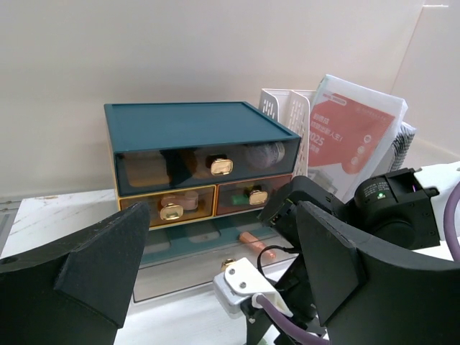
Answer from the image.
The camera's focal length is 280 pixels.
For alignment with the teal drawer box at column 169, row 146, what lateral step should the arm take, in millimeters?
Left 87 millimeters
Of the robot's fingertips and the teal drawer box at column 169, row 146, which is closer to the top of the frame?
The teal drawer box at column 169, row 146
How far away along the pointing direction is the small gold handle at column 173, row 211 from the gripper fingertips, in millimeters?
167 millimeters
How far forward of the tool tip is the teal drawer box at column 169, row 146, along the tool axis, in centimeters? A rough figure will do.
22 centimeters
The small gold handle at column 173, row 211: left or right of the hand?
Left
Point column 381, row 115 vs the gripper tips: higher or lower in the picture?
Higher
